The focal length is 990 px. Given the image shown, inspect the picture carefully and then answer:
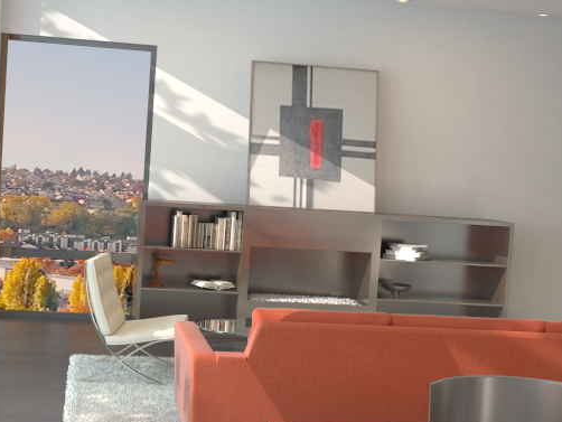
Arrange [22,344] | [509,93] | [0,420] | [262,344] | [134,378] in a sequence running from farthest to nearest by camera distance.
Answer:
[509,93]
[22,344]
[134,378]
[0,420]
[262,344]

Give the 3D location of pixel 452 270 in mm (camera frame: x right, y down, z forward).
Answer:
(1647, 571, 9609)

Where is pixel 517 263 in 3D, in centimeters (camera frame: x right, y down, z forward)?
(233, 52, 989)

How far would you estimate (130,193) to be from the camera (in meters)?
9.22

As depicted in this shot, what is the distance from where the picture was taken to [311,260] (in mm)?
8813

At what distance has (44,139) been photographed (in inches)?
356

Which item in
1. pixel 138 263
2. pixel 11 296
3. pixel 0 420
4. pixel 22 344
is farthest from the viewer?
pixel 11 296

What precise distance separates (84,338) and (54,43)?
2.76m

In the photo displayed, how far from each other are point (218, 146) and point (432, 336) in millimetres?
4963

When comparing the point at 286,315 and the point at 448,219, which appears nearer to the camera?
the point at 286,315

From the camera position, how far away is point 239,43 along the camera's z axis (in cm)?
927

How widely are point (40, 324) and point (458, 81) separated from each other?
456cm

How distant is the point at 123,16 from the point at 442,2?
2.95 meters

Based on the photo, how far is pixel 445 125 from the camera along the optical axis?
9681mm

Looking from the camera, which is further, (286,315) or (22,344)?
(22,344)

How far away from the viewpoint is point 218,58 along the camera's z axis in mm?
9241

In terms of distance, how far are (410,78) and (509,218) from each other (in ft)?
5.57

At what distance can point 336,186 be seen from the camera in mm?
9163

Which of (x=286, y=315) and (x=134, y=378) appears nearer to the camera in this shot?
(x=286, y=315)

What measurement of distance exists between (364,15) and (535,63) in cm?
178

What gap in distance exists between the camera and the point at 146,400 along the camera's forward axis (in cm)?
602

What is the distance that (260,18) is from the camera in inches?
366

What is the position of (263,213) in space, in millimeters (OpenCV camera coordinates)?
(-153, 20, 8694)
